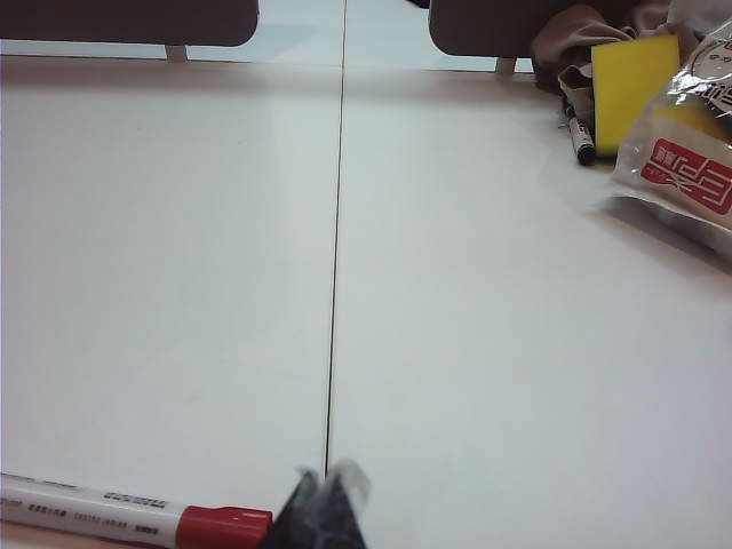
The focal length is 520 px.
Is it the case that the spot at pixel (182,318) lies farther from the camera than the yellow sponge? Nope.
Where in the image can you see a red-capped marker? (138,512)
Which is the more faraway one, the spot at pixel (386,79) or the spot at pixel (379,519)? The spot at pixel (386,79).
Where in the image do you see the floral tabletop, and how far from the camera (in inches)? Can't see any floral tabletop.
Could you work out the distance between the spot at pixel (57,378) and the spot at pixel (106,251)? 4.1 inches.
